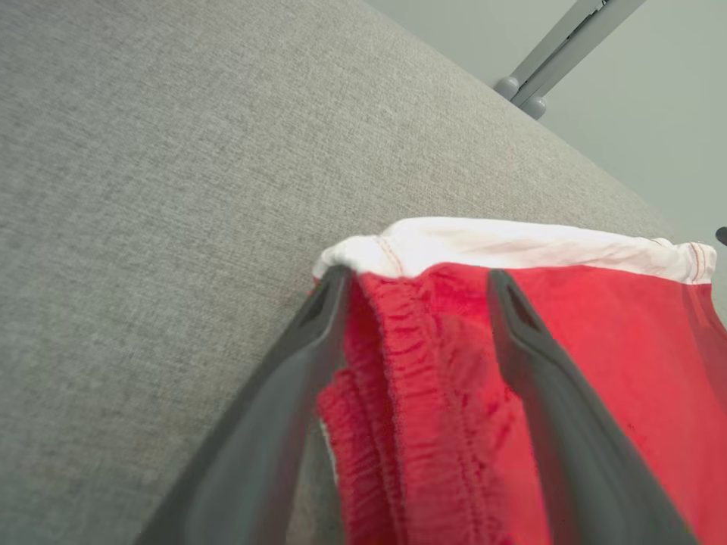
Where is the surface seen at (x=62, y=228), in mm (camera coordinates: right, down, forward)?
(-88, -13, 115)

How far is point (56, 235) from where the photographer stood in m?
0.11

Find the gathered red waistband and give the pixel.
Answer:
[416,362]

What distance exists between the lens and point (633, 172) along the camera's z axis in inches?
27.93

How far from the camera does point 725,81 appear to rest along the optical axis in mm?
523

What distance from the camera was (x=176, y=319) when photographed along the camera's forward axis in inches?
4.62

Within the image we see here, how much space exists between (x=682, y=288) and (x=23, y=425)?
1.147ft

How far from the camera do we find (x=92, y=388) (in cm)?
10.4

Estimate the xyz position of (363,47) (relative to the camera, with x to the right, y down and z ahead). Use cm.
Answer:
(0.0, -13.9, 22.3)

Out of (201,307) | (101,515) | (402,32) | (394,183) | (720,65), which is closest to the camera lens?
(101,515)

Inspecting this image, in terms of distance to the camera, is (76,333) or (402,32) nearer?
(76,333)

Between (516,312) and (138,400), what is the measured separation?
0.336 feet

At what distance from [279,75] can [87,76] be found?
2.95 inches

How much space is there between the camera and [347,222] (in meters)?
0.16

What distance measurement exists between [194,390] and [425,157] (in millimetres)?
152

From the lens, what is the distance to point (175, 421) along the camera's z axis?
10.8 centimetres

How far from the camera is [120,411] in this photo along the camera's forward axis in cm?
10.4

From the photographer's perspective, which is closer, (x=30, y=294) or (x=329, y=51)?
(x=30, y=294)
